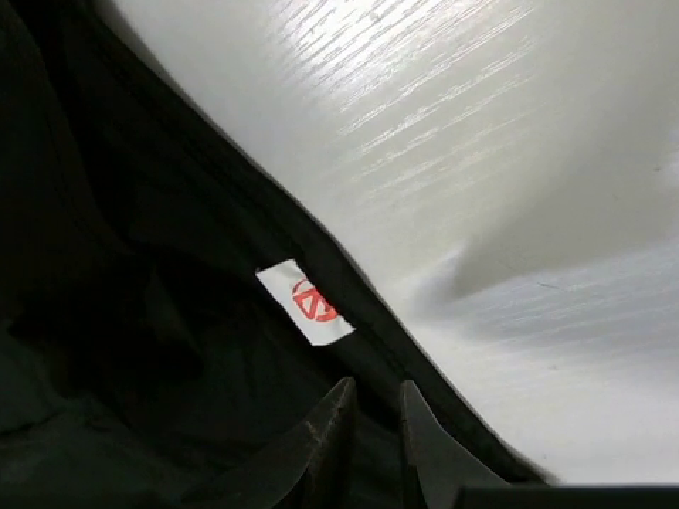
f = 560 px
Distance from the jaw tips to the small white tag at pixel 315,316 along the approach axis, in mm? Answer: About 34 millimetres.
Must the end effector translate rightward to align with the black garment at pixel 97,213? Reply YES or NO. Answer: NO.
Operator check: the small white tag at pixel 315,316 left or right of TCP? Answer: Left.
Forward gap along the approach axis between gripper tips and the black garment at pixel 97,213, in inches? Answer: About 2.4 inches.
